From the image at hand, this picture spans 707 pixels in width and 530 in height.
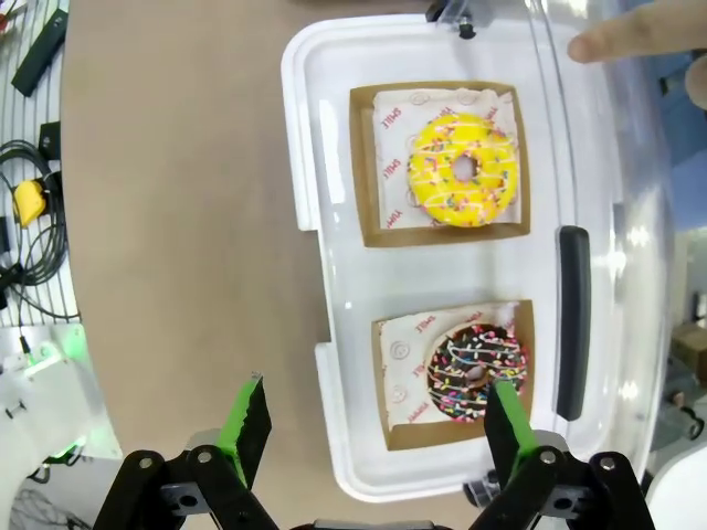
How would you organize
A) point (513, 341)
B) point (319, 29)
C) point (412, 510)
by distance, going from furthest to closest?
point (412, 510) > point (513, 341) > point (319, 29)

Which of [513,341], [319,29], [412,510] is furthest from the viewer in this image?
[412,510]

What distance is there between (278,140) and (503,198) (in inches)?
7.76

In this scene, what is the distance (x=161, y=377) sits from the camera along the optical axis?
369 mm

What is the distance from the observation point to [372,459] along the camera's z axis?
1.212ft

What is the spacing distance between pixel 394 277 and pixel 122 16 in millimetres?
396

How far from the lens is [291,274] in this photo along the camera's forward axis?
353 millimetres

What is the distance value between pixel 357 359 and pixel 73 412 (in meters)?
0.448

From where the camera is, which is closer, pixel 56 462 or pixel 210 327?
pixel 210 327

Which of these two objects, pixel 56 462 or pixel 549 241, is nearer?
pixel 549 241

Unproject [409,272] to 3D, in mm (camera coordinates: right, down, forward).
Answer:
(48, -2, 348)

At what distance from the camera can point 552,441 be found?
0.347 feet

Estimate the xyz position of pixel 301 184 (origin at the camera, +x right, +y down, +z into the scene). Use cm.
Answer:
(-4.3, -7.2, 31.3)

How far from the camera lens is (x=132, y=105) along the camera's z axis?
0.325 metres

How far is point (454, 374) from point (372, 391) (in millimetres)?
82

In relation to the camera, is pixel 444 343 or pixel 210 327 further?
pixel 210 327

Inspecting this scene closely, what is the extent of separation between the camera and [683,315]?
1271 millimetres

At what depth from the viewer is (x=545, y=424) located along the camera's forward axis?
1.222 ft

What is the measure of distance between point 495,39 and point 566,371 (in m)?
0.300

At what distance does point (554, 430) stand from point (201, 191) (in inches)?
17.04

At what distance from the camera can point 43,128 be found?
44.4 cm

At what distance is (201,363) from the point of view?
1.203 ft

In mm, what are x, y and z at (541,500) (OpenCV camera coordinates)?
(45, 54, 78)
